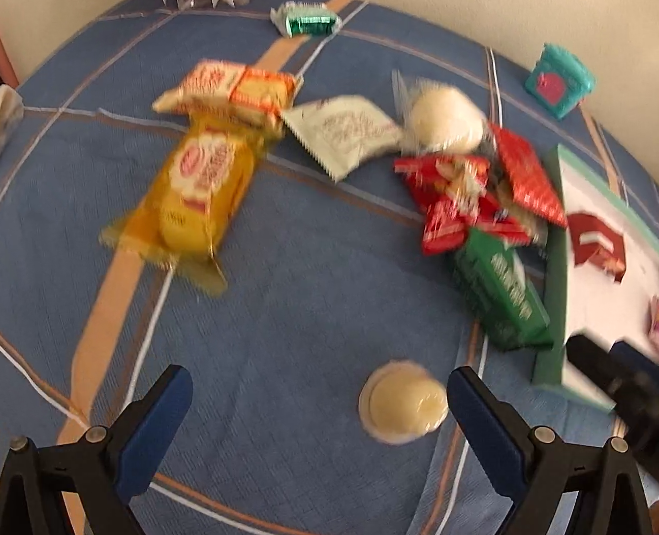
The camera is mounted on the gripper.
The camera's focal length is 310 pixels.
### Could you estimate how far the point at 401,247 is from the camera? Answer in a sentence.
The depth of the point at 401,247 is 0.195 meters.

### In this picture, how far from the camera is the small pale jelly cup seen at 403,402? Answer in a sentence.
The depth at the small pale jelly cup seen at 403,402 is 0.133 meters.

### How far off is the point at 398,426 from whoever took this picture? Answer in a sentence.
From the lens, the point at 398,426 is about 0.137 meters away.

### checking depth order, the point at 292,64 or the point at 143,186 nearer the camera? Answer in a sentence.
The point at 292,64 and the point at 143,186 differ in depth, and the closer of them is the point at 143,186.

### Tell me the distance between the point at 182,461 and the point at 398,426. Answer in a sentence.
The real-world distance between the point at 182,461 and the point at 398,426 is approximately 0.116 meters.

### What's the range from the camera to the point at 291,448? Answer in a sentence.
Seen from the camera, the point at 291,448 lies at a depth of 0.144 meters.

